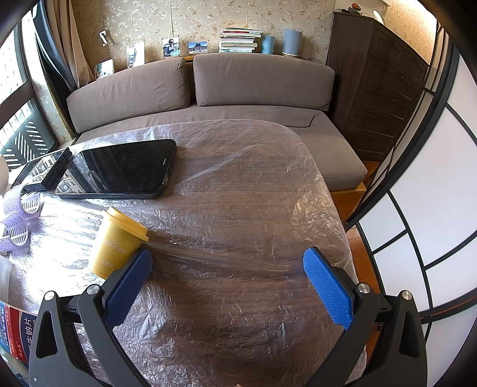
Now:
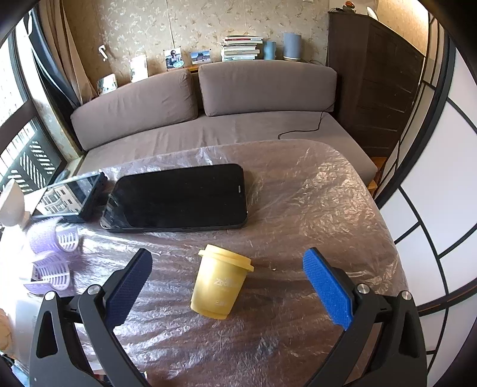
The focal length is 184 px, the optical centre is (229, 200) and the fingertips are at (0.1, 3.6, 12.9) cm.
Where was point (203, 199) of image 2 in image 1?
[131, 170]
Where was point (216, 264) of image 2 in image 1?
[109, 226]
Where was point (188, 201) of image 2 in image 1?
[119, 171]
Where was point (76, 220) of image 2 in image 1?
[40, 189]
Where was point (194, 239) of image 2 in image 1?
[115, 206]
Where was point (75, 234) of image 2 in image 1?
[37, 200]
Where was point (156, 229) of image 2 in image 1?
[90, 196]
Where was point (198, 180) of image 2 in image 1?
[133, 153]
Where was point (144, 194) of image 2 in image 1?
[91, 166]
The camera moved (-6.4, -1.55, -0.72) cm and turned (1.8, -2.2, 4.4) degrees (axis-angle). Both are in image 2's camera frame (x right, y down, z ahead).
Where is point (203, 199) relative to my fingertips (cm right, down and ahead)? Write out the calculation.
Same point in image 1: (131, 170)
Lens distortion: too large to triangulate
Estimated depth ~ 16.5 cm
Right of the camera = (x - centre x) * depth / focal length = (203 - 229) * 16.5 / 184 = -2.3 cm
Down from the camera = (y - centre y) * depth / focal length = (199 - 200) * 16.5 / 184 = -0.1 cm
Offset = (right, down, depth) - fingertips = (-2.3, -0.1, 16.5) - (0.1, 3.6, 12.9) = (-2.4, -3.7, 3.6) cm
Between the fingers? no
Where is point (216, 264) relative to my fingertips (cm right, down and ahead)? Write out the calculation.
Same point in image 1: (109, 226)
Lens distortion: too large to triangulate
Estimated depth ~ 10.7 cm
Right of the camera ~ -0.8 cm
Down from the camera ~ 3.9 cm
Offset = (right, down, depth) - fingertips = (-0.8, 3.9, 10.7) - (0.1, 3.6, 12.9) = (-0.9, 0.3, -2.2) cm
Between the fingers? yes
